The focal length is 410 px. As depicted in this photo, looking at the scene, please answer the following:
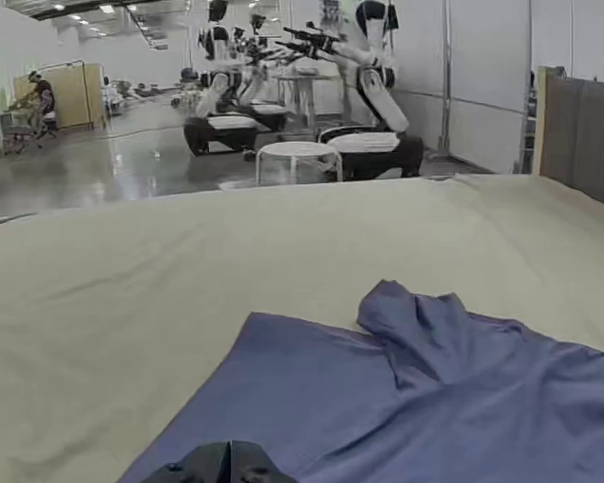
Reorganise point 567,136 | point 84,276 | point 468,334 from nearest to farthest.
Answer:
point 468,334 < point 84,276 < point 567,136

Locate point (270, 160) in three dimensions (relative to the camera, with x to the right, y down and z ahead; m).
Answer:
(-0.128, -0.342, 1.688)

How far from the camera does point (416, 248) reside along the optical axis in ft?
2.335

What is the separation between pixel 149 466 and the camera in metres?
0.285

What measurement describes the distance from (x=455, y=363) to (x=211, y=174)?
318.6cm

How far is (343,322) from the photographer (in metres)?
0.501

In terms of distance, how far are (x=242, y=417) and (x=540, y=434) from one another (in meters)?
0.289

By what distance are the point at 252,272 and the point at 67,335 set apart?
0.947ft

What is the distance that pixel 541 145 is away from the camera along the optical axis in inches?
50.18

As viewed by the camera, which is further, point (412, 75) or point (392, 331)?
point (412, 75)

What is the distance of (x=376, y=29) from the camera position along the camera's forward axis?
7.761 feet

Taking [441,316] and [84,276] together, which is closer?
[441,316]

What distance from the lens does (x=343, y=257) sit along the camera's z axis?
674 mm

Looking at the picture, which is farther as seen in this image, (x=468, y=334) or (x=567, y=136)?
(x=567, y=136)

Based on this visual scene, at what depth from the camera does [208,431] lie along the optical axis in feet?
1.081

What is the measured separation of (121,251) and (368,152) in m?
2.147

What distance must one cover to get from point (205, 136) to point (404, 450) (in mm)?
3786

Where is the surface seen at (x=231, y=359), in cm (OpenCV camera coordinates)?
(-7.5, 12.9, 42.3)

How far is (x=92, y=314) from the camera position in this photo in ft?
1.633

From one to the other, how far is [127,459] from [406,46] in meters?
4.416

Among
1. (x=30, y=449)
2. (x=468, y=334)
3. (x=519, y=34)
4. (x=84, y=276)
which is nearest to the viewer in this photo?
(x=30, y=449)

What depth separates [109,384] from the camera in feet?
1.230

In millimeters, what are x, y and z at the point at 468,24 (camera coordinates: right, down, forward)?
(1428, -1775, 2928)
